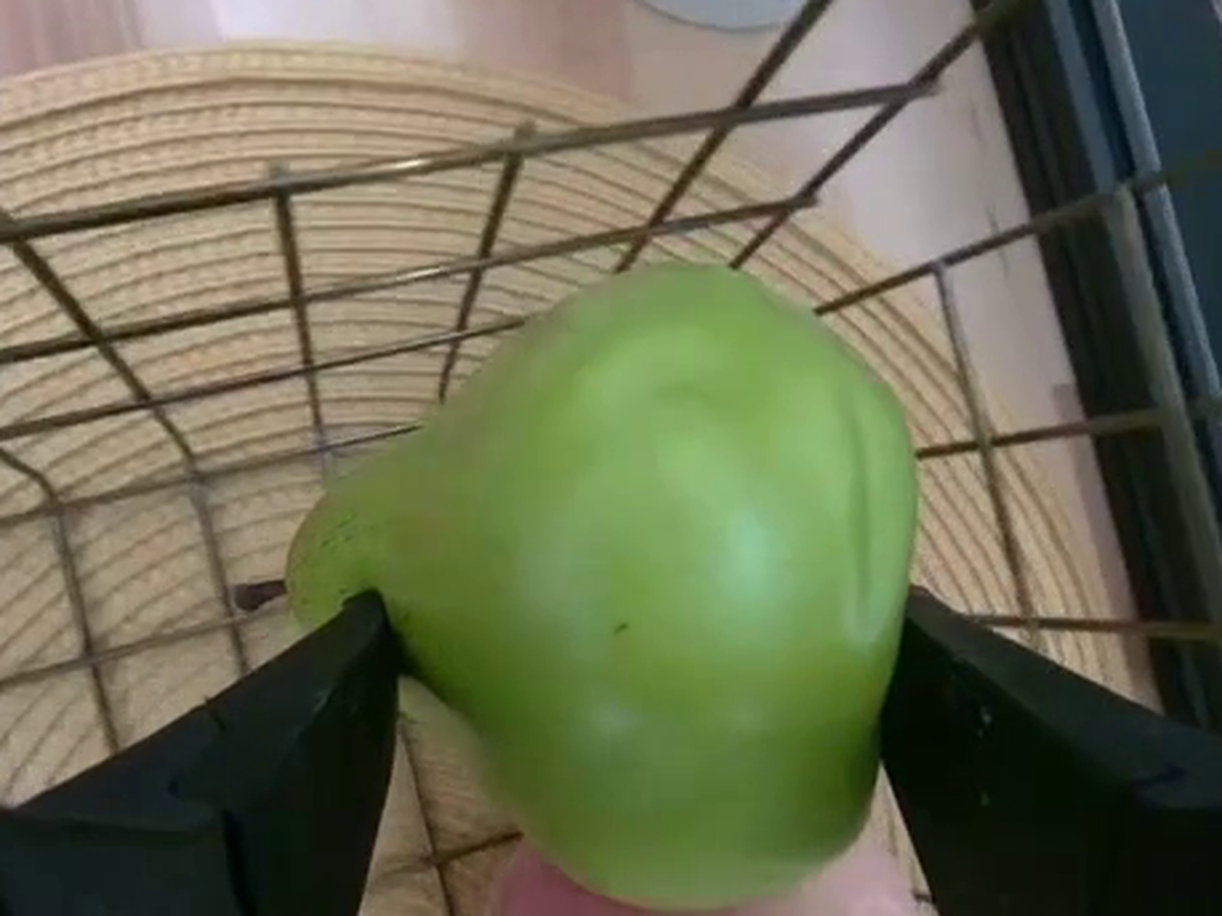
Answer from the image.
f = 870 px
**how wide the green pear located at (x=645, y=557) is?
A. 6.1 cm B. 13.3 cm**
A

